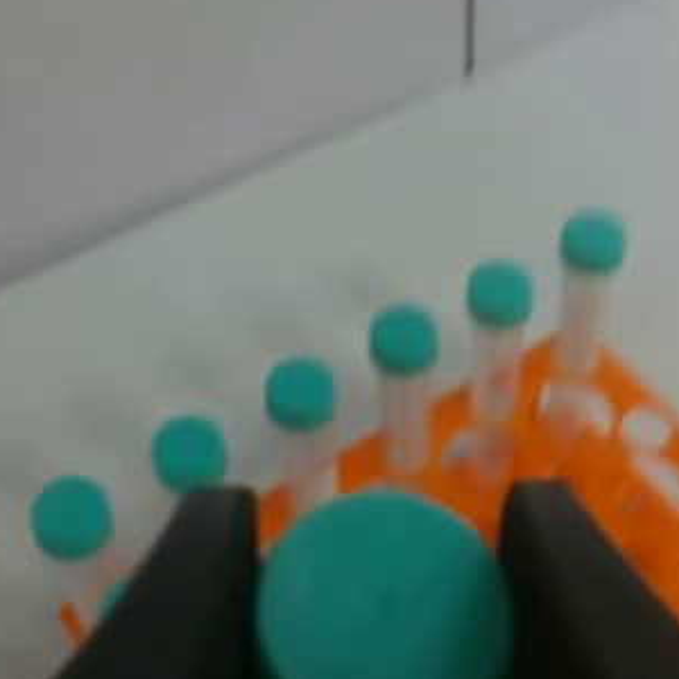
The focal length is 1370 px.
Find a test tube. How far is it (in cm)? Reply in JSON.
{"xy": [379, 630], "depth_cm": 10.6}
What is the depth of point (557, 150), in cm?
69.3
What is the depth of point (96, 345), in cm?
61.1
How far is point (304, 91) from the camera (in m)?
0.654
